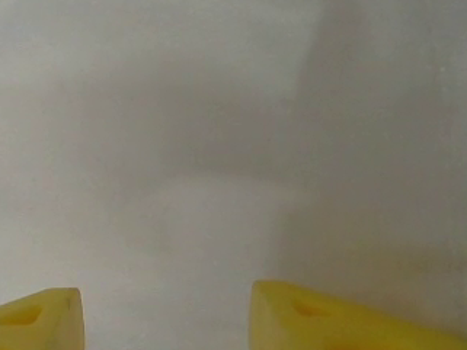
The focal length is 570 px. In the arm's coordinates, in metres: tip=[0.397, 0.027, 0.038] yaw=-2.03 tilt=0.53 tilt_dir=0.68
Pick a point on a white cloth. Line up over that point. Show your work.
White cloth: at (298, 34)
Going straight down, the gripper lands at: (210, 261)
Offset right in the picture ≈ 0.015 m
Offset up in the picture ≈ 0.044 m
Picture right, in the arm's axes = (cos(yaw), sin(yaw)) = (cos(-2.03), sin(-2.03)) = (-0.443, -0.896)
Picture up, in the arm's axes = (-sin(yaw), cos(yaw)) = (0.896, -0.443)
Move = offset right * picture right + offset up * picture up = 0.015 * (-0.443, -0.896) + 0.044 * (0.896, -0.443) = (0.033, -0.033) m
Target = tip + move = (0.397, 0.027) + (0.033, -0.033) = (0.430, -0.006) m
Length of the move = sqrt(0.033^2 + (-0.033)^2) = 0.047 m
Lined up before the move (within 0.02 m)? 0.047 >= 0.02, so no
